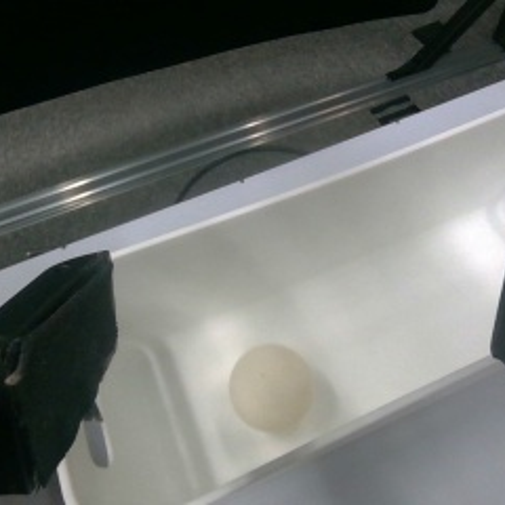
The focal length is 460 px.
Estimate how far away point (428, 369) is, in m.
0.243
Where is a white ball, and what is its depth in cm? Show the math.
Position in the image: (270, 386)
Opposite edges: (271, 346), (271, 430)
Apparent span = 430 - 346 = 84 px
Real span ≈ 4.0 cm
Distance = focal length * real span / apparent span = 460 * 4.0 / 84 = 21.9 cm
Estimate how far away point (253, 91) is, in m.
1.209
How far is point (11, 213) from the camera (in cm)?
108.9
